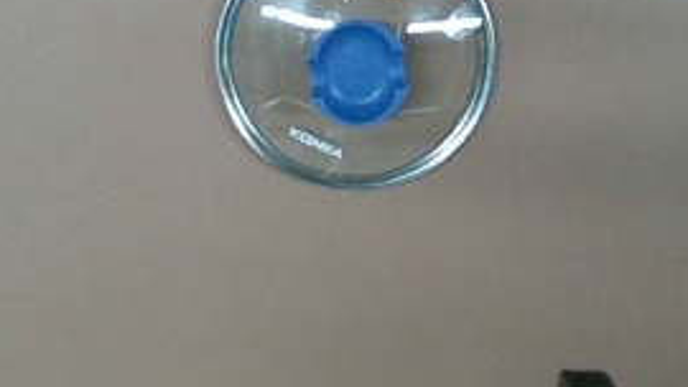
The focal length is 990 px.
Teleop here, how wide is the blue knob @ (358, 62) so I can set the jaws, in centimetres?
about 5.3 centimetres
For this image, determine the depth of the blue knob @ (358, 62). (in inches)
about 21.9 inches
